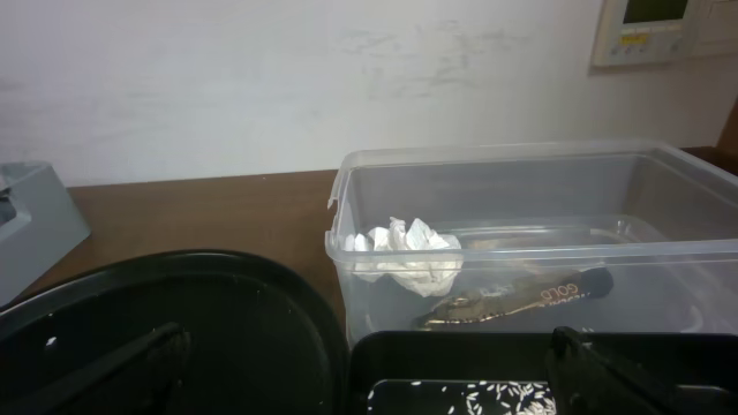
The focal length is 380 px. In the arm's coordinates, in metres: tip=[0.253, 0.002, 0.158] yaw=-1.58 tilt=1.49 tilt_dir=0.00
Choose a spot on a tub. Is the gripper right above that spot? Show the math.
Tub: pixel (519, 173)
Spot straight below the gripper: below the image
Gap right in the image ≈ 0.157 m
Gap up in the image ≈ 0.308 m
Image right, in the arm's axes = (cos(yaw), sin(yaw)) = (cos(-1.58), sin(-1.58)) = (-0.009, -1.000)
Image up, in the arm's axes = (-sin(yaw), cos(yaw)) = (1.000, -0.009)
Move = gap right * image right + gap up * image up = 0.157 * (-0.009, -1.000) + 0.308 * (1.000, -0.009) = (0.307, -0.160) m
Target = tip + move = (0.253, 0.002) + (0.307, -0.160) = (0.560, -0.158) m
Length of the move = sqrt(0.307^2 + (-0.160)^2) = 0.346 m
Lined up (within 0.02 m)? 0.346 >= 0.02, so no
